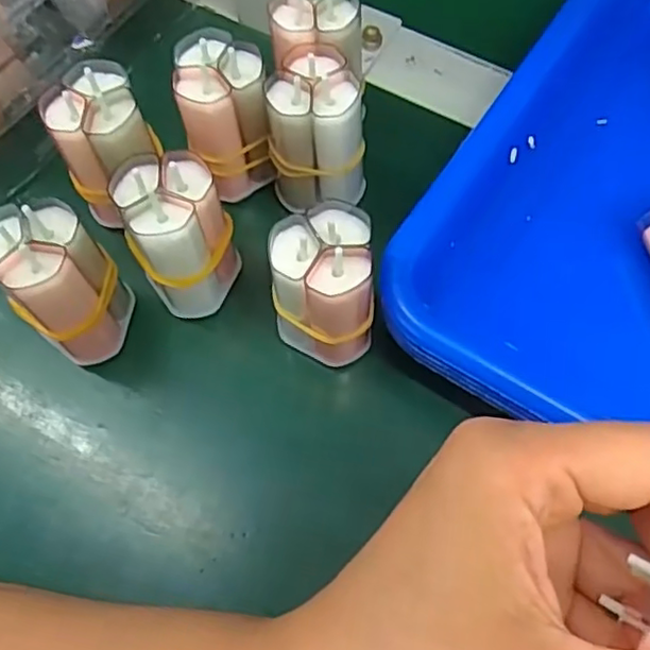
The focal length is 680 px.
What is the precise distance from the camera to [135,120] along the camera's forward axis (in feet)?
0.80

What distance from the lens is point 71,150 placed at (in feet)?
0.80

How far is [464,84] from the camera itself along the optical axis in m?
0.32

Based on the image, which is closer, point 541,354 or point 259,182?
point 541,354

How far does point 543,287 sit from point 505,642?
161mm

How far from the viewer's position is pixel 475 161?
0.26 meters

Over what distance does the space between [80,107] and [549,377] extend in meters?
0.19

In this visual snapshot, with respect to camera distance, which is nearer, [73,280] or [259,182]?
[73,280]

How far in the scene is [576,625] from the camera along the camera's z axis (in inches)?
6.63

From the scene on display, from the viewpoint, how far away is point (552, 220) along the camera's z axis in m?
0.27

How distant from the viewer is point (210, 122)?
249mm

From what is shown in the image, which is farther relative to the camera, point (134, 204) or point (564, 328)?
point (564, 328)

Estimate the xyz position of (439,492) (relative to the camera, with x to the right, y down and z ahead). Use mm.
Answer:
(25, 37, 152)

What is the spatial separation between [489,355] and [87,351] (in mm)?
150

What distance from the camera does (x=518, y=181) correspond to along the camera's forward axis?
273 mm

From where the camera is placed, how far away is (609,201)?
28.0cm

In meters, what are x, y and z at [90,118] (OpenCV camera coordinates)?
(-0.083, -0.073, 0.240)

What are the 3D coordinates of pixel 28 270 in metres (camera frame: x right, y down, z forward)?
(-0.095, -0.018, 0.219)

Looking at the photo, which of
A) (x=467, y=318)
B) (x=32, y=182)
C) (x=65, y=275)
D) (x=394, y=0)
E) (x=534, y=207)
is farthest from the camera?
(x=394, y=0)

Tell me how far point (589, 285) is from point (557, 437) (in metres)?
0.14

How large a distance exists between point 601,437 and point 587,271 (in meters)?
0.14

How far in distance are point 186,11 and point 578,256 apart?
0.730 ft

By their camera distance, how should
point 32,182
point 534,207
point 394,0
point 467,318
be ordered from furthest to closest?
point 394,0 > point 32,182 > point 534,207 > point 467,318
